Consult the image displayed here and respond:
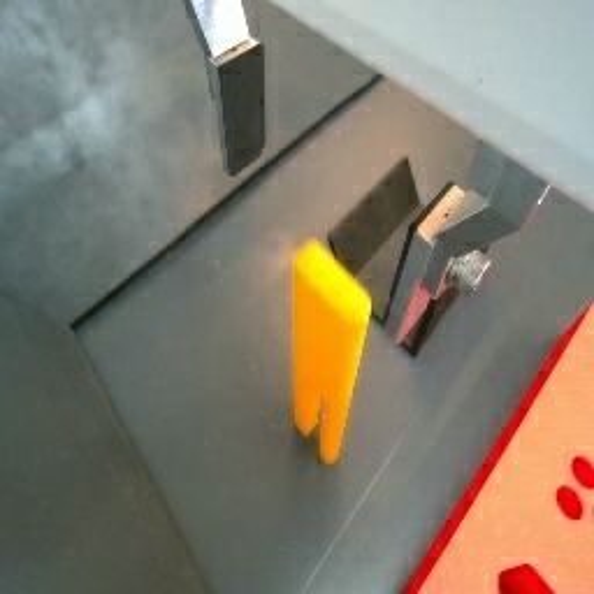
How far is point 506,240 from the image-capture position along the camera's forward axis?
1.227 ft

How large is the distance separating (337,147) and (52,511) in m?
0.381

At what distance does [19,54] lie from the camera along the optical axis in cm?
30.1

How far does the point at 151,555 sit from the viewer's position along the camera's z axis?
0.740 ft

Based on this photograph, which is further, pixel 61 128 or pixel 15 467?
pixel 61 128

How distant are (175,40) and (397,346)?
1.022 feet

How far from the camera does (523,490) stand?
0.716ft

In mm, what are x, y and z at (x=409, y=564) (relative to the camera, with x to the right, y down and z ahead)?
(82, 136, 246)

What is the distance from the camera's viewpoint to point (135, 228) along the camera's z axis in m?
0.346

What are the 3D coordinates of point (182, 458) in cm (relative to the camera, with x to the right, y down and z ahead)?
(-8.3, 9.2, 27.8)

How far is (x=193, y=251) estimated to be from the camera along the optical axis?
1.211 ft

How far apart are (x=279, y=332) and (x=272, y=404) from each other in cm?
5.2

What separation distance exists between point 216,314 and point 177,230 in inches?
3.26

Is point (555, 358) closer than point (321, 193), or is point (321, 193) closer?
point (555, 358)

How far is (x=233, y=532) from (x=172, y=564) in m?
0.043

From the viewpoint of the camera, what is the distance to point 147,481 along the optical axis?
0.261 metres

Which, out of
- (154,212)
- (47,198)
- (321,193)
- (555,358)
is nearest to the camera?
(555,358)

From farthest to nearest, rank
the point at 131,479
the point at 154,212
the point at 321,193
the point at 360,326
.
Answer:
the point at 321,193 → the point at 154,212 → the point at 131,479 → the point at 360,326

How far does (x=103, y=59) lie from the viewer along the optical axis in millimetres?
332

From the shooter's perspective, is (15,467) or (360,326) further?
(15,467)

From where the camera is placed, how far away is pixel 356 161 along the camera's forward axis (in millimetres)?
430

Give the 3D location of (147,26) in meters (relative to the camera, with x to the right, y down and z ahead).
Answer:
(-0.139, -0.199, 0.350)

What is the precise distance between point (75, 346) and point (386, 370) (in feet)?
0.869
